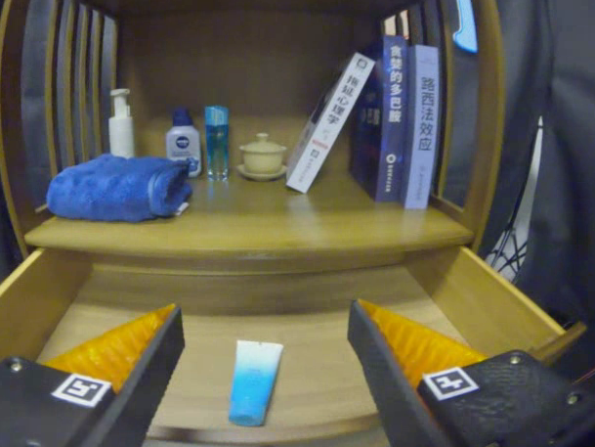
### the depth at the point at [333, 225]?
37.3 cm

### How far back from the lens is the point at [227, 195]?
46.4 cm

### Where in the image do you see the blue towel, and how far from the camera (in centimetres)? If something is missing from the image, reply 'None'.
[119, 188], 31.8 cm

### Give the pixel coordinates of the pulled-out drawer. If something is missing from the image, reply 'None'.
[11, 312]

### need distance the blue tube at [256, 381] to the point at [512, 83]
If something is missing from the image, reply 'None'.
97.8 cm

